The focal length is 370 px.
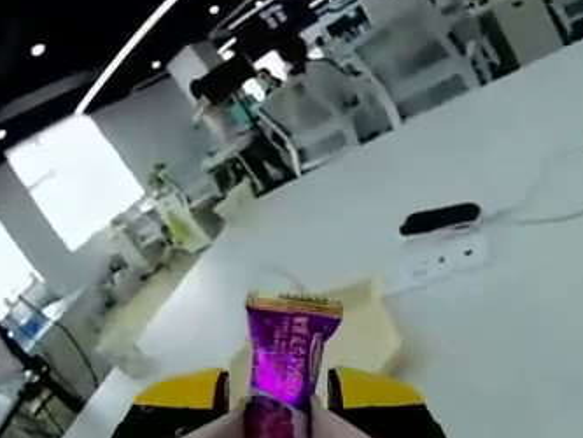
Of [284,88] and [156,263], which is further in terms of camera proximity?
[156,263]

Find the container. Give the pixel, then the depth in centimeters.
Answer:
(372, 321), 37.8 centimeters

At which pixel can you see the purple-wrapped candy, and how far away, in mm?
[284, 398], 112 mm

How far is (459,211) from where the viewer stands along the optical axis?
1.413 ft

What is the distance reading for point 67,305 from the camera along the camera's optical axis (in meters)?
1.948

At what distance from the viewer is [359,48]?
1.553 metres

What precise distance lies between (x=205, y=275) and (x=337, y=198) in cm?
35.8

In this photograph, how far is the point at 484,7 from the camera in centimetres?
195.2

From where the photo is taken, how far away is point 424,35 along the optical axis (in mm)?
1443

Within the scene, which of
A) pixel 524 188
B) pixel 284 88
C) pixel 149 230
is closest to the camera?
pixel 524 188

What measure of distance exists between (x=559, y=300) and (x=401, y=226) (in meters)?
0.260

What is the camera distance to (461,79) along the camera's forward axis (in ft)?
4.900

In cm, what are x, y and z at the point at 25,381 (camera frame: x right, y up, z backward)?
(-57.4, -36.5, -59.9)

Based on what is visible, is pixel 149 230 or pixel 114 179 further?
pixel 114 179

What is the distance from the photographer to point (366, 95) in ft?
6.636

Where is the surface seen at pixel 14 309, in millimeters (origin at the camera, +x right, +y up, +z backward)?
(-3349, -1158, -3506)

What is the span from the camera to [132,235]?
14.443 feet

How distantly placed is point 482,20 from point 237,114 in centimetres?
278.1

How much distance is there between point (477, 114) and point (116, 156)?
561.0cm
